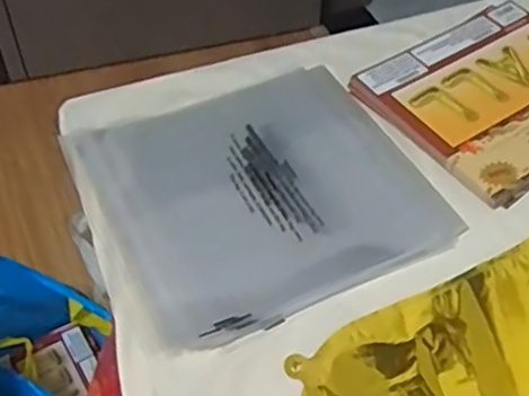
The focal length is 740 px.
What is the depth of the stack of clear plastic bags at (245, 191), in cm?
53.7
